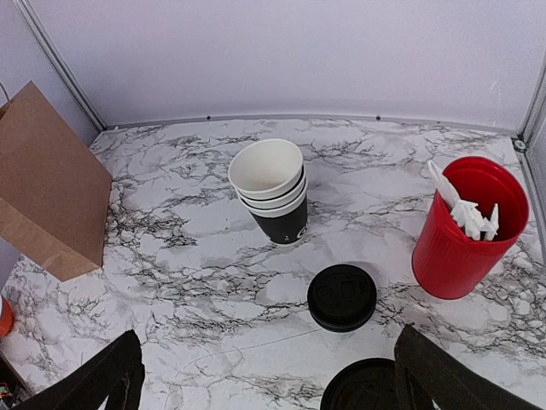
Input: Measuring distance in pixels from the image's bottom edge, which of the small black paper cup at pixel (283, 224) or the black lid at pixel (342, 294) is closer?
1. the black lid 2. the small black paper cup
Output: 1.
Input: Working up from the photo's lower edge, would the small black paper cup at pixel (283, 224) be met later than the black lid?
1. no 2. yes
Output: 2.
Input: After the wrist spins the camera half a turn around its viewing axis, where would the red cup at pixel (450, 262) be relative to the black lid: left or right?
1. right 2. left
Output: 2.
Input: Imagine a barrier running down the left edge of the frame. Which would be nearer to it sideways, the small black paper cup at pixel (283, 224) or the red cup at pixel (450, 262)?
1. the red cup 2. the small black paper cup
Output: 2.
